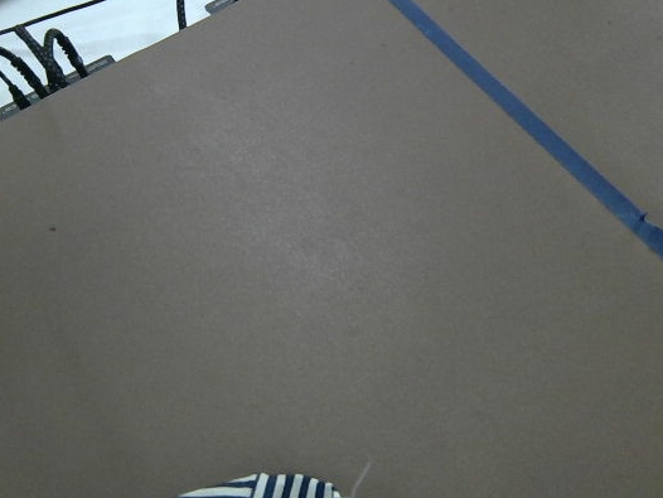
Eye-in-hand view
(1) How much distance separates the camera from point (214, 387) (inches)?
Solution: Relative to the camera, point (214, 387) sits at a depth of 9 inches.
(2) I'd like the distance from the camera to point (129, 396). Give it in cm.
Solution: Looking through the camera, point (129, 396) is about 23 centimetres away.
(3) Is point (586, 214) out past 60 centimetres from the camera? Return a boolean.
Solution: False
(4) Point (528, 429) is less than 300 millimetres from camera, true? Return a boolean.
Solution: True
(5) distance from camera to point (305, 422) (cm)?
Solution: Seen from the camera, point (305, 422) lies at a depth of 22 centimetres.
